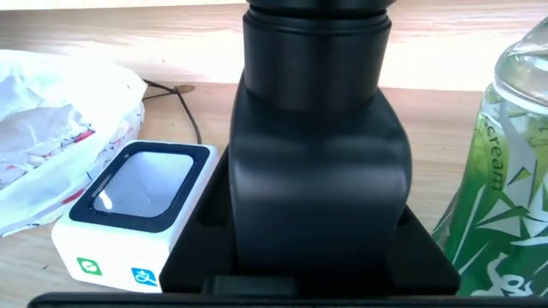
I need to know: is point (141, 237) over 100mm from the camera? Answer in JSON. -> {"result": true}
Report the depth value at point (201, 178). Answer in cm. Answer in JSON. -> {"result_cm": 23.5}
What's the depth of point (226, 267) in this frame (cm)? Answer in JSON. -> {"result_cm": 6.9}
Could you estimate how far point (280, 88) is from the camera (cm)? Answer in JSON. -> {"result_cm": 6.2}
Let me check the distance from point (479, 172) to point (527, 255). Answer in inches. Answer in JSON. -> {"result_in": 1.6}
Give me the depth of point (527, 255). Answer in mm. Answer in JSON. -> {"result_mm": 126}
